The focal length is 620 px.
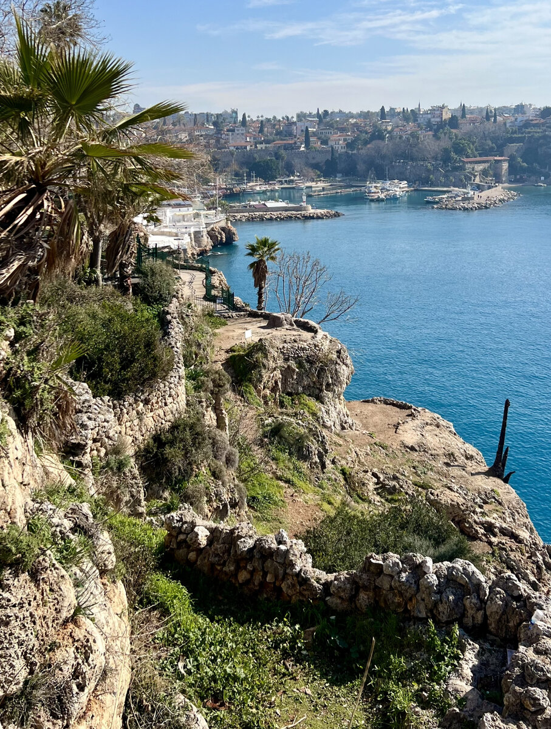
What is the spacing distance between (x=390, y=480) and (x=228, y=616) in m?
14.6

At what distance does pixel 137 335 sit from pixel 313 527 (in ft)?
20.5

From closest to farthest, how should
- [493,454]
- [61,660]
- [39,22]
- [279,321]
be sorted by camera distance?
[61,660]
[39,22]
[279,321]
[493,454]

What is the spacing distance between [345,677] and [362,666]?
0.80 feet

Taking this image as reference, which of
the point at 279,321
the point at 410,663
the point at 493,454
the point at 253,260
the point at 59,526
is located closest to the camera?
the point at 59,526

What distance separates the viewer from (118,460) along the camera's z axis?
10.1 meters

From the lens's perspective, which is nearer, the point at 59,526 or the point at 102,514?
the point at 59,526

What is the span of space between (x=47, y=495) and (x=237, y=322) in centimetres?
2137

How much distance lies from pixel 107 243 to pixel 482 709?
1631 centimetres

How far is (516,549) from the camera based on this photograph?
1964 centimetres

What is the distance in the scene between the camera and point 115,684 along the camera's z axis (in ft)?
18.3

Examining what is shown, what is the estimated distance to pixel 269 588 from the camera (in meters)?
8.80

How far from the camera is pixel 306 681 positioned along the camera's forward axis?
7.32 meters

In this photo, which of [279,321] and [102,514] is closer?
[102,514]

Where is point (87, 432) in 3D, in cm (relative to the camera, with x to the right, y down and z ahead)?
(-278, 101, 920)

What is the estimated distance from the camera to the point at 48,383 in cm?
727

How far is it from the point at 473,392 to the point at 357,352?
960cm

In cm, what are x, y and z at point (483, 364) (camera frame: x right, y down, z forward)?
(1460, -2, 4366)

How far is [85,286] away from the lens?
1505 centimetres

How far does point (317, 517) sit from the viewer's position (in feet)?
52.4

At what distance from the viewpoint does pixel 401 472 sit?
2350cm

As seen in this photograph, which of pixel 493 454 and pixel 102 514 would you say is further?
pixel 493 454

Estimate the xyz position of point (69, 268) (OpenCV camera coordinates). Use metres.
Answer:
(-3.08, -1.44, 9.32)
